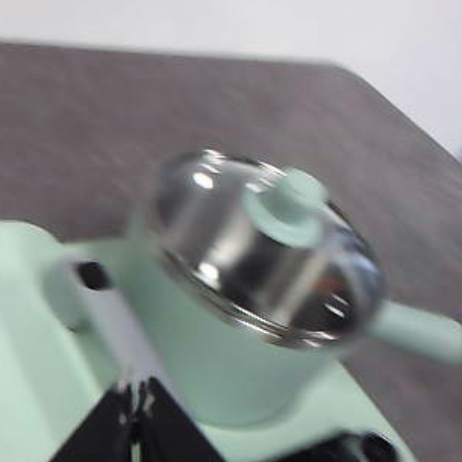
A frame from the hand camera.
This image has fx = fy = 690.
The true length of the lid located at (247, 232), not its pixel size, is 0.15 m.
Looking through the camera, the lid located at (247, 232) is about 0.39 m away.
